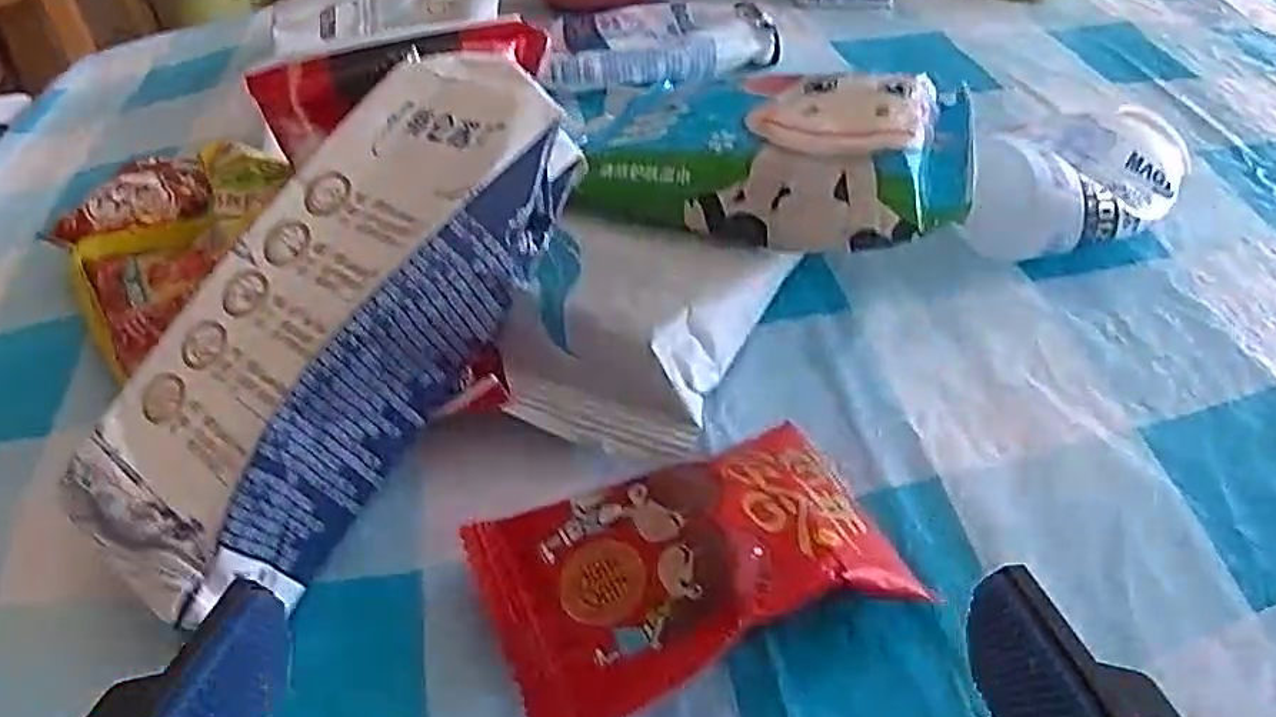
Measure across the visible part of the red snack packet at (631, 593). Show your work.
Actual span ≈ 7.2 cm
Opposite edges: (496, 643), (861, 510)
Apparent span = √((861 - 496)² + (643 - 510)²) = 388 px
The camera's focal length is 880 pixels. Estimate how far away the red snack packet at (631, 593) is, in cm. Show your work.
Distance from the camera = focal length · actual span / apparent span = 880 · 7.2 / 388 = 16.3 cm
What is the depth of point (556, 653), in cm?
14.4
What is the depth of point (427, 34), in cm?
22.3
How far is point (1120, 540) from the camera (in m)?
0.164
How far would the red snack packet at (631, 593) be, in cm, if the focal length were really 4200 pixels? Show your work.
Distance from the camera = focal length · actual span / apparent span = 4200 · 7.2 / 388 = 77.9 cm
